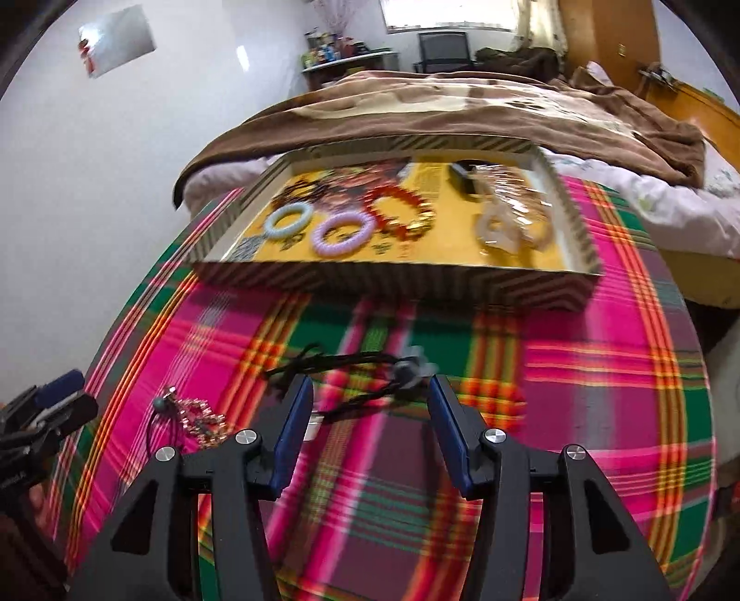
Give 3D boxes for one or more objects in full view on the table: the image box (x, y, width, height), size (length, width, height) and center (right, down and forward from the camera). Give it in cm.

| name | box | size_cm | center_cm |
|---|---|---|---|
| striped cardboard box | [188, 135, 414, 176] | [37.6, 24.5, 3.1] | [1.3, -10.4, 25.2] |

